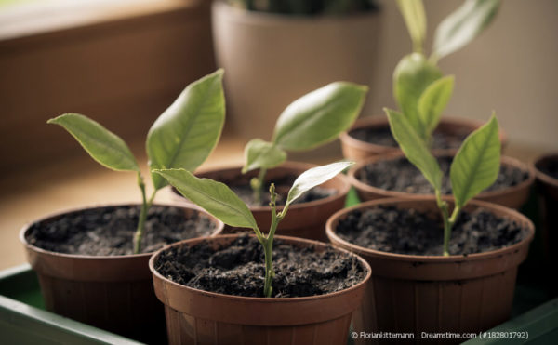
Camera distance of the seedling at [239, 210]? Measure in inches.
It's about 23.2 in away.
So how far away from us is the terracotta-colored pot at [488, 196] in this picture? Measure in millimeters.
Estimated at 784 mm.
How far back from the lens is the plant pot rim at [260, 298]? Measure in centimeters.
It's about 57.1 cm away.
